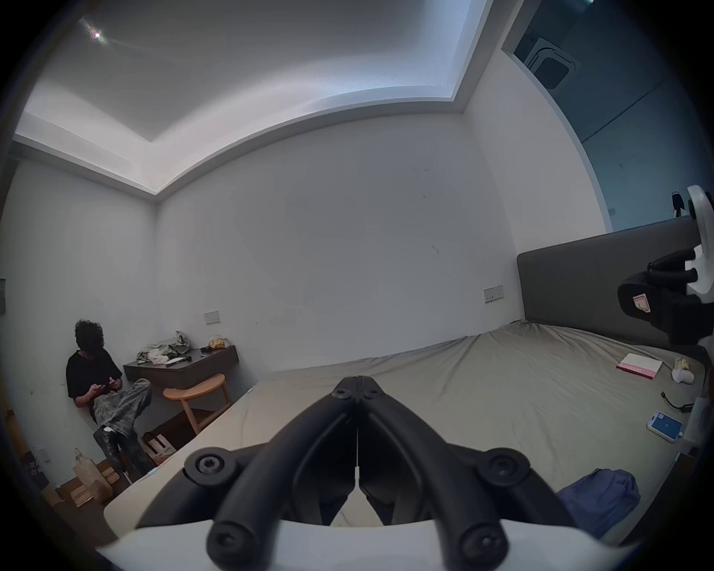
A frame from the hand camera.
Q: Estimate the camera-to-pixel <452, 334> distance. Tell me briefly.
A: About 136.3 cm from the camera.
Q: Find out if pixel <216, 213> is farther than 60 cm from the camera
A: yep
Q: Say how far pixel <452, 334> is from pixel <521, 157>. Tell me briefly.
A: ~133.6 cm
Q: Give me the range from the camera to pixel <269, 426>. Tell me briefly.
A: 71.5 cm from the camera.
